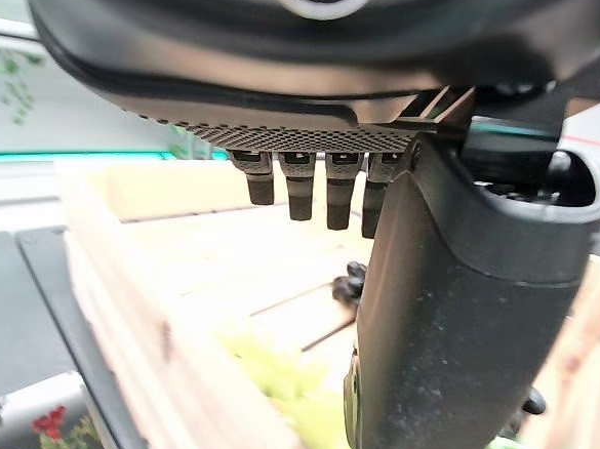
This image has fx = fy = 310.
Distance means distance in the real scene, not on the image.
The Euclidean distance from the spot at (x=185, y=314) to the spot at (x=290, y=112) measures 11.6 centimetres.
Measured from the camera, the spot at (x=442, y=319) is 5.7 centimetres away.
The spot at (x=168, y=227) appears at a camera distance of 38.4 centimetres.
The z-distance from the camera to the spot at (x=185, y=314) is 14.4 centimetres.
